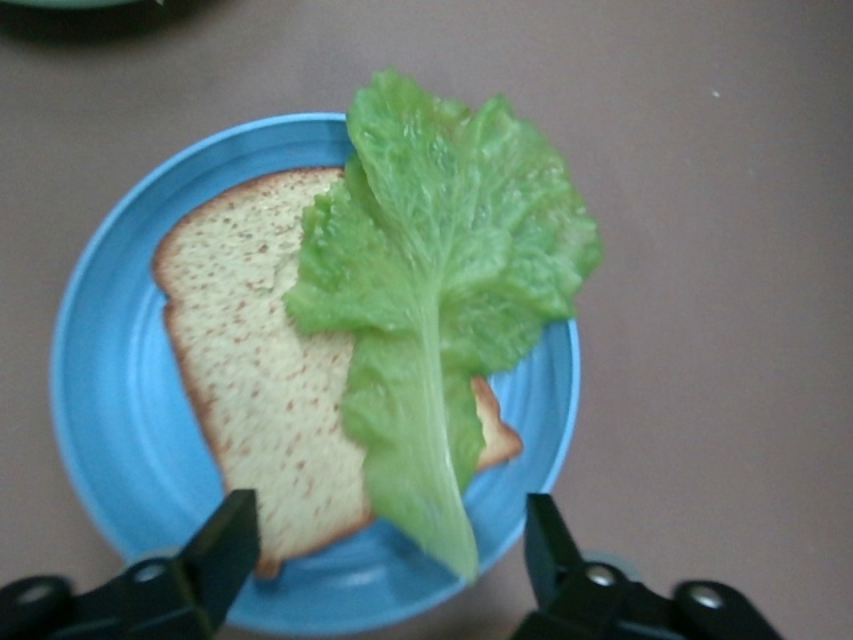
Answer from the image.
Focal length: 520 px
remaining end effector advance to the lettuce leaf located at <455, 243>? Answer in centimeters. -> 3.5 cm
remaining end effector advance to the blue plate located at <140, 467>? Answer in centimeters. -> 3.2 cm
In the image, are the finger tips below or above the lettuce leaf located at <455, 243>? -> below
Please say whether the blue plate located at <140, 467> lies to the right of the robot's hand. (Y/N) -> N
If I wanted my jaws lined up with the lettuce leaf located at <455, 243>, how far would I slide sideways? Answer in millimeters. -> 20 mm right
